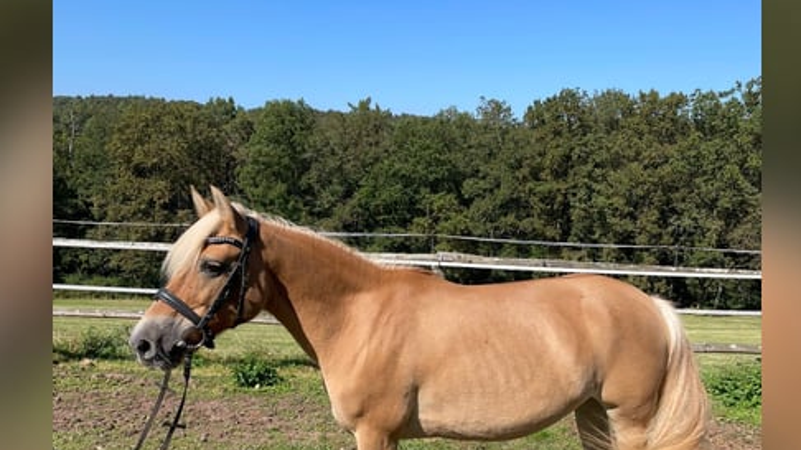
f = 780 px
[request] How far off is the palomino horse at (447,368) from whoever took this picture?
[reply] 8.7 ft
